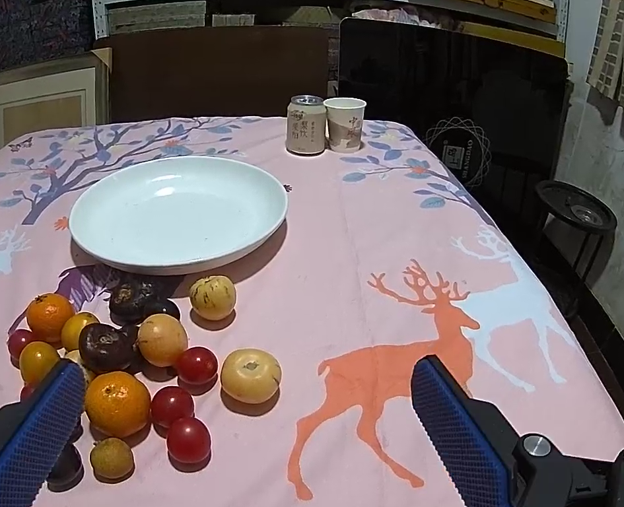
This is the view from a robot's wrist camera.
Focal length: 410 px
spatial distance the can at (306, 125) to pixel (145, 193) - 11 inches
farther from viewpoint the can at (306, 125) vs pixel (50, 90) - pixel (50, 90)
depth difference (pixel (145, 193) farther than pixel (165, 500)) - 12 inches
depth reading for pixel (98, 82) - 50 inches
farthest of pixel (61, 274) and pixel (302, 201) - pixel (302, 201)
